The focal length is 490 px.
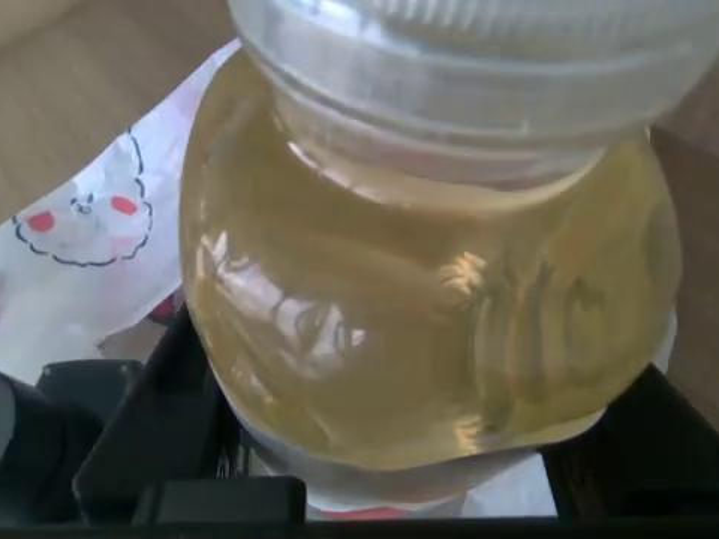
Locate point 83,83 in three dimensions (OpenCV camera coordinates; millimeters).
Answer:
(-244, -165, 416)

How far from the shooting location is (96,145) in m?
0.363

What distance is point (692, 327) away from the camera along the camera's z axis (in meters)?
0.233

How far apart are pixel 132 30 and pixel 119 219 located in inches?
13.18

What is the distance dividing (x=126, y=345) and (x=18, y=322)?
47 millimetres

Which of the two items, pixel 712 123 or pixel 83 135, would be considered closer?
pixel 712 123

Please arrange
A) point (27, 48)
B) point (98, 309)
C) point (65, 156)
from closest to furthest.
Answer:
point (98, 309) → point (65, 156) → point (27, 48)

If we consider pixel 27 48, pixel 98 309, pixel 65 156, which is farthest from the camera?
pixel 27 48

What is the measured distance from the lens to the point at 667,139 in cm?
27.8

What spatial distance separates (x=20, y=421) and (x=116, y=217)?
0.460ft

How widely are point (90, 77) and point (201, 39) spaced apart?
4.08 inches

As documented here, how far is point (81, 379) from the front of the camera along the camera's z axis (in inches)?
5.33

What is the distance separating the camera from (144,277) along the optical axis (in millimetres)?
220

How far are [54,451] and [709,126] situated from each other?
306 millimetres

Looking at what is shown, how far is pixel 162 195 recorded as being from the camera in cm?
20.7

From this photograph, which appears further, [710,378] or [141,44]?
[141,44]

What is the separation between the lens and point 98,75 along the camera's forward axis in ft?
1.376

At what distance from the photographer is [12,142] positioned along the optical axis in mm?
378

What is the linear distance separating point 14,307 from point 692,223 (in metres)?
0.327

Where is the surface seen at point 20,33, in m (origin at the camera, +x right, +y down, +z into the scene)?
(-0.318, -0.222, 0.437)

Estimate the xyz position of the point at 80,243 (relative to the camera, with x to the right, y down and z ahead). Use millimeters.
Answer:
(-128, -12, 216)

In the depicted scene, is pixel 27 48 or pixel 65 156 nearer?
pixel 65 156

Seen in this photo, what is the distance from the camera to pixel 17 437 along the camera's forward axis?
0.095 metres
